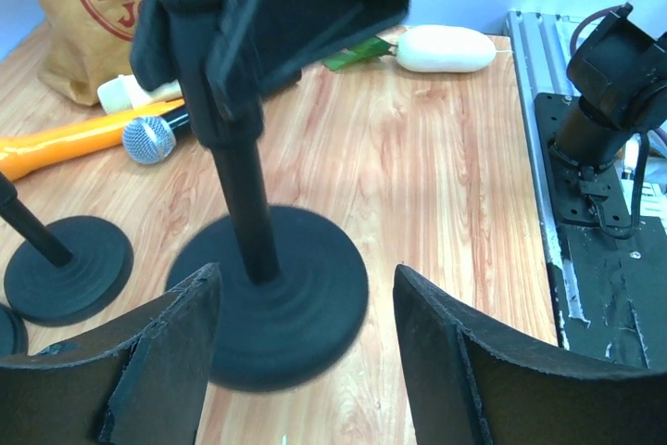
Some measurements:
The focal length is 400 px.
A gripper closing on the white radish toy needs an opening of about 5.8 cm.
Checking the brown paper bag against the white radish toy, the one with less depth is the brown paper bag.
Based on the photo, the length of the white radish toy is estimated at 13.2 cm.
